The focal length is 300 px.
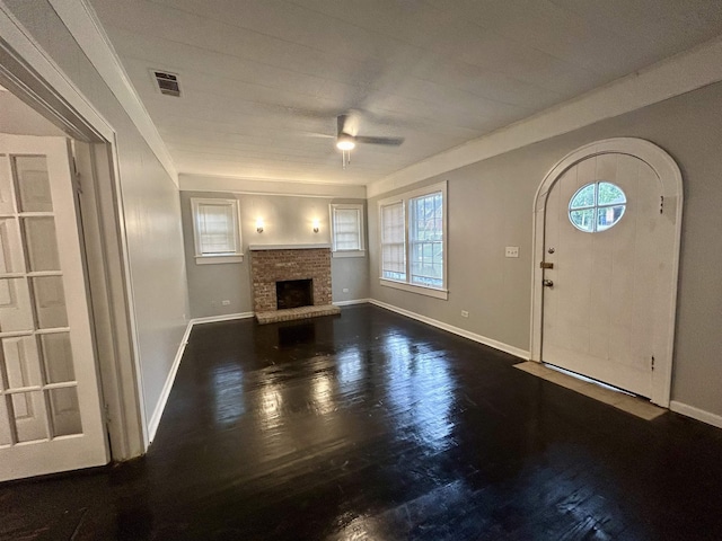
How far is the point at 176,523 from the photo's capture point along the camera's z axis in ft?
4.85

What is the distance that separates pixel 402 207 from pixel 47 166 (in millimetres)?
4594

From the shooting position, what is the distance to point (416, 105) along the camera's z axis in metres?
2.76

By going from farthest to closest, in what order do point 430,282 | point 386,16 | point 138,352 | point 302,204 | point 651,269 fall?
point 302,204
point 430,282
point 651,269
point 138,352
point 386,16

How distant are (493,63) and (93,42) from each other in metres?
2.44

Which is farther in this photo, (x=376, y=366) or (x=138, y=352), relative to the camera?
(x=376, y=366)

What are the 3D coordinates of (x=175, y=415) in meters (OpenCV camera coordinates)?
(-1.51, 1.18, 2.46)

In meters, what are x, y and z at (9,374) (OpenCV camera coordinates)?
(-1.97, 0.59, 1.70)

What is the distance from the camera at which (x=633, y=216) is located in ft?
8.17

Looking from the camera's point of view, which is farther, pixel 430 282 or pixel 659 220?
pixel 430 282

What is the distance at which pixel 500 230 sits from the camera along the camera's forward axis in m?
3.64

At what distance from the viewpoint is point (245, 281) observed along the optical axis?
18.8ft

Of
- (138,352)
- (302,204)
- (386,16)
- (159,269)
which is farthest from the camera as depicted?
(302,204)

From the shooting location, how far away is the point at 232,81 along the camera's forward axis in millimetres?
2283

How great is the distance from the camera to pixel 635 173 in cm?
245

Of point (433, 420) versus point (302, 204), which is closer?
point (433, 420)

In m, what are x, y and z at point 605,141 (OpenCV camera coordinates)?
(2.09, -1.10, 2.58)

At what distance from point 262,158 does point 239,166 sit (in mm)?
673

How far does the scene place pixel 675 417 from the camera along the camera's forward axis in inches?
88.4

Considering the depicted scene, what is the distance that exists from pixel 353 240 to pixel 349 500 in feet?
17.7

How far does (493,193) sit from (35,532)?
446 cm

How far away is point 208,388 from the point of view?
2.90 meters

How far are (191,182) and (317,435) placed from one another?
486 centimetres
